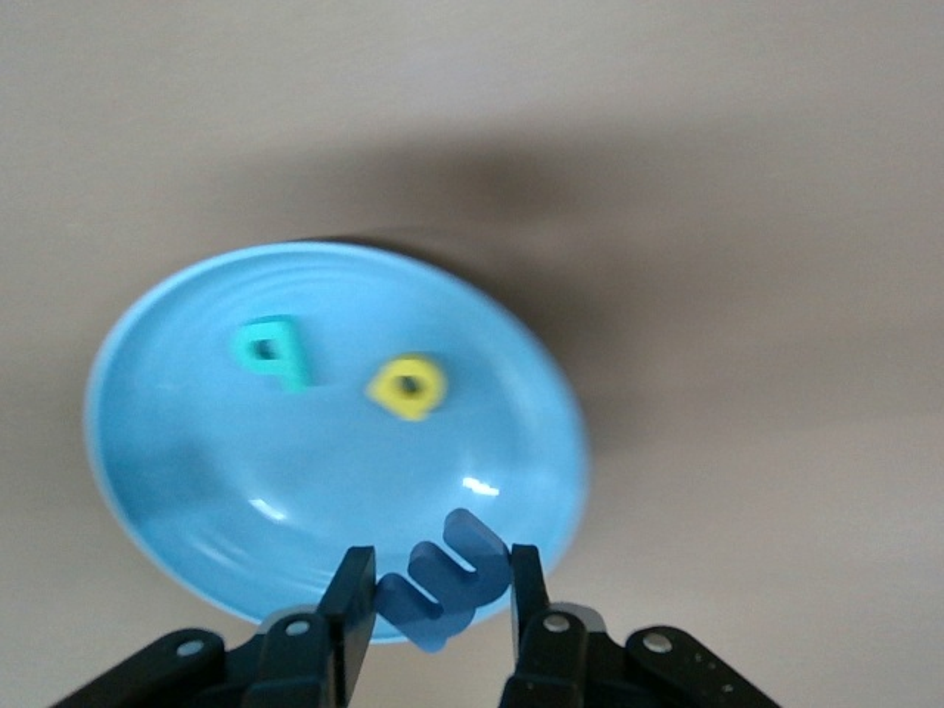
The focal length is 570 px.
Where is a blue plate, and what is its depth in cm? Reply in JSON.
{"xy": [260, 446], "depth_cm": 25.0}
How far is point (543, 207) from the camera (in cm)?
20.8
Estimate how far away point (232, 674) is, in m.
0.108
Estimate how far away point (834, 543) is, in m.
0.279
